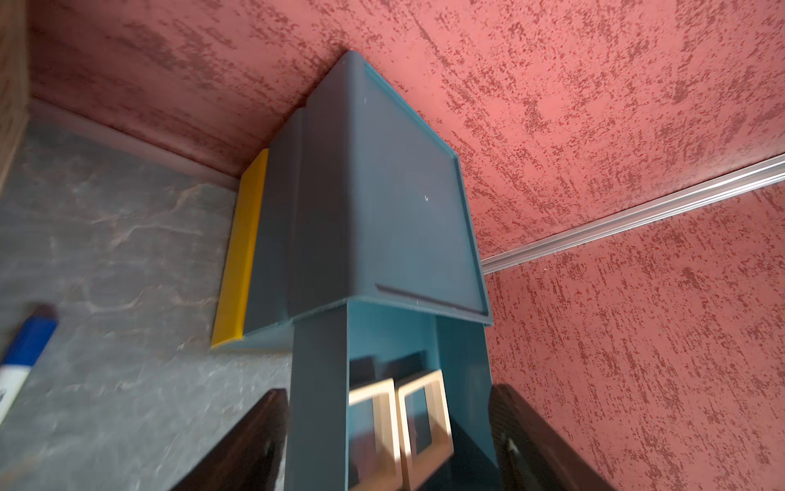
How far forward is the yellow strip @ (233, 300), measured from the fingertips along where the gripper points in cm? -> 15.0
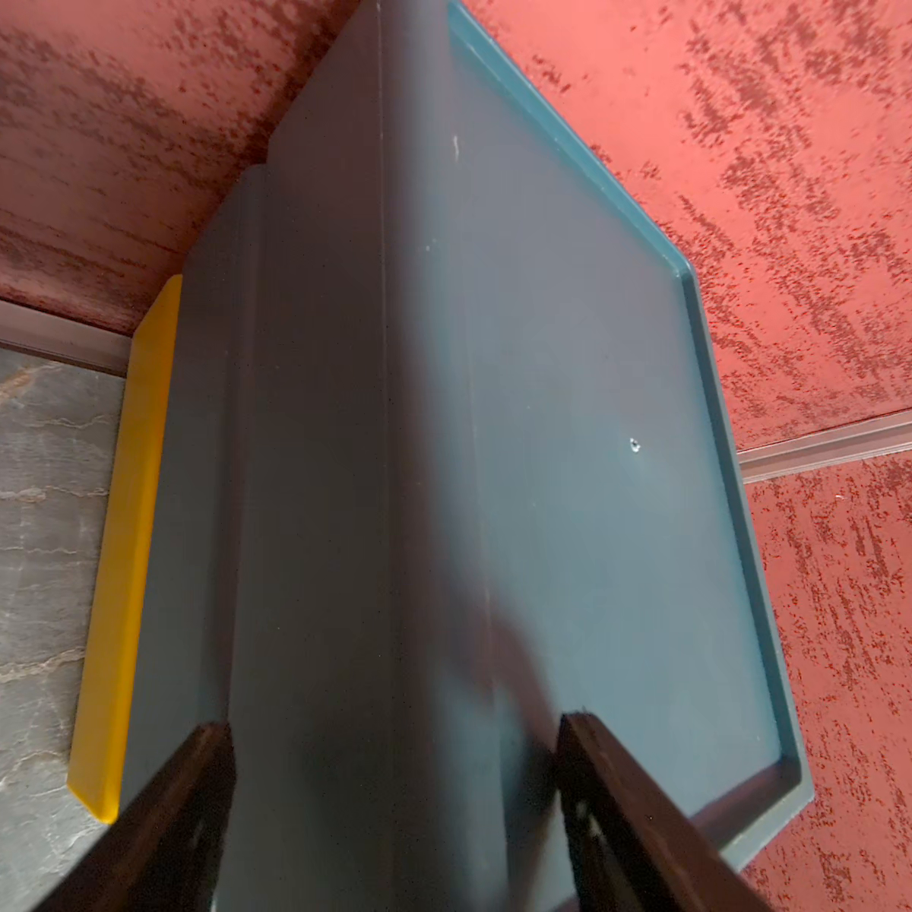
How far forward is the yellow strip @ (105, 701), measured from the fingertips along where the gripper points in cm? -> 6.9
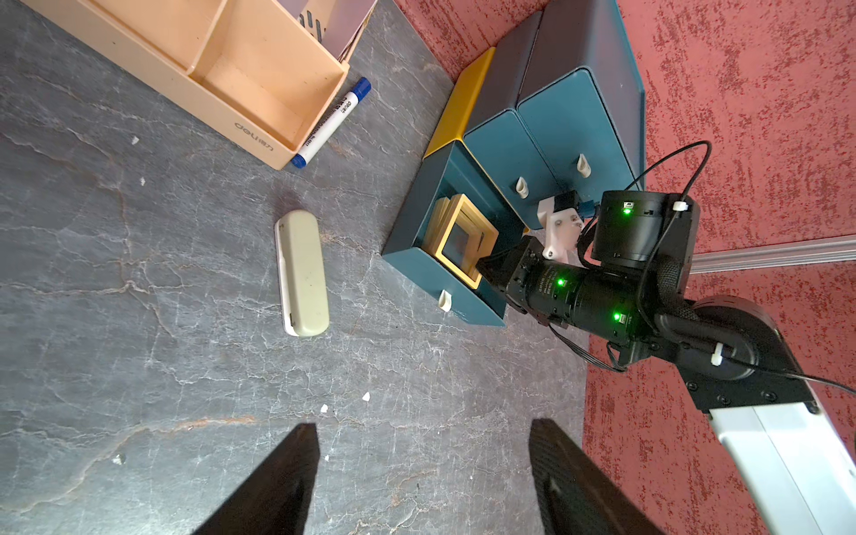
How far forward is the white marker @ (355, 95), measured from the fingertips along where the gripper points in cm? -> 33.4
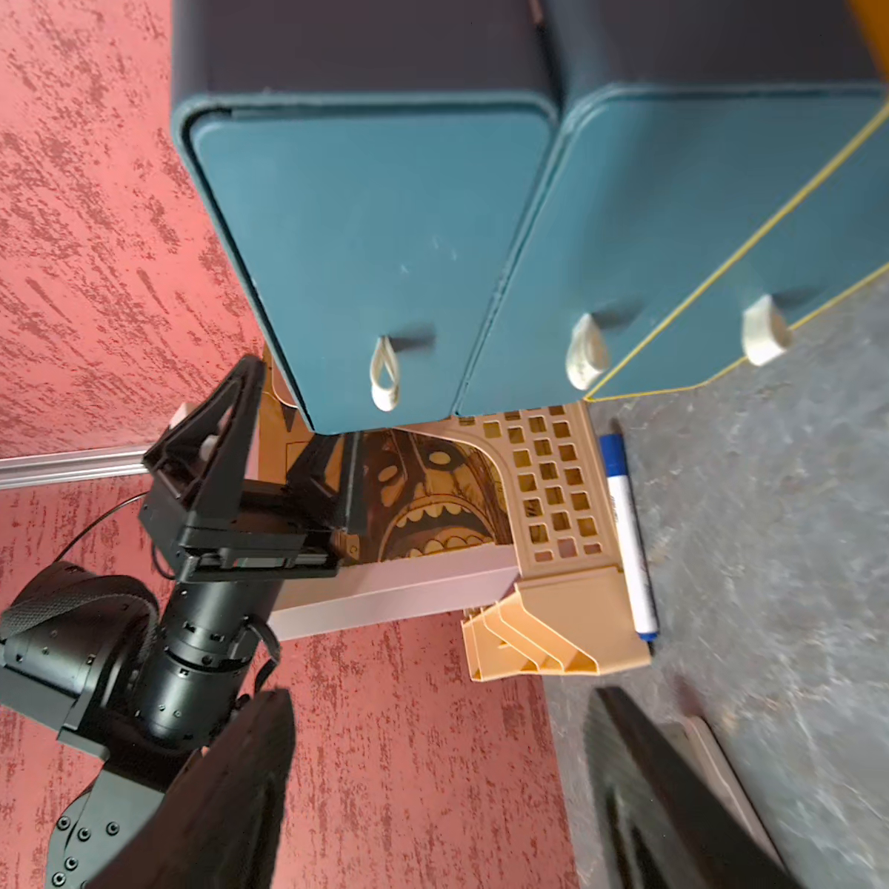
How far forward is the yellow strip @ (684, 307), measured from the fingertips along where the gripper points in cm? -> 12.4
